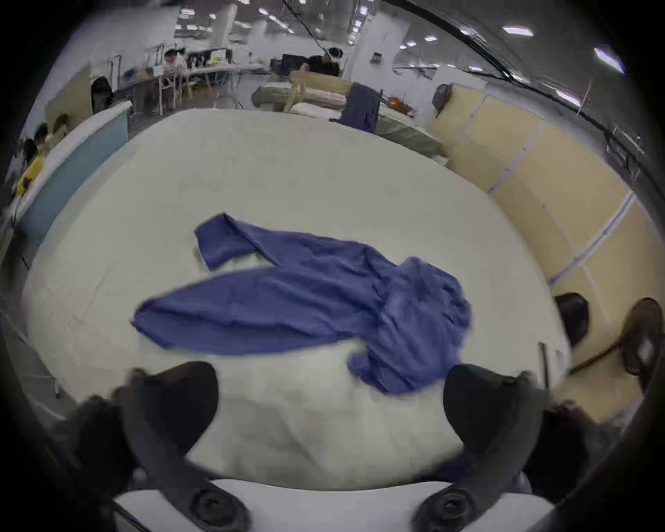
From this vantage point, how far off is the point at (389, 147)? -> 78.2 centimeters.
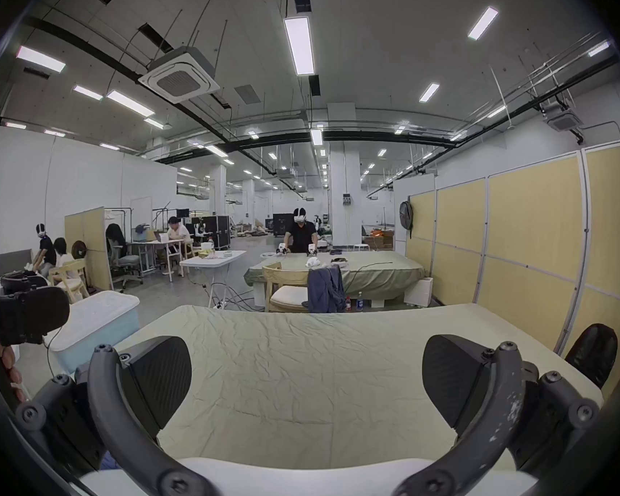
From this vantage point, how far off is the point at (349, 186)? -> 662.1 centimeters.
